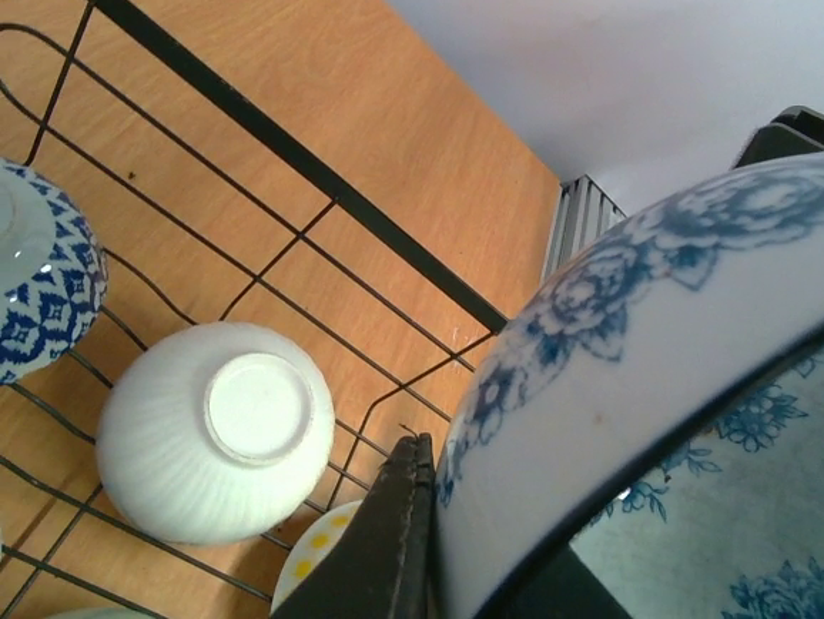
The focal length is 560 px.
Verify: width of the plain white bowl located at (x=217, y=427) > 200 millimetres? Answer yes or no.
no
quick check: the plain white bowl located at (x=217, y=427) or the floral bowl located at (x=676, y=318) closer to cam?
the floral bowl
Let me know the depth of the blue-and-white bowl located at (x=52, y=258). I need it in mm. Write numbers in words.
two hundred forty-one millimetres
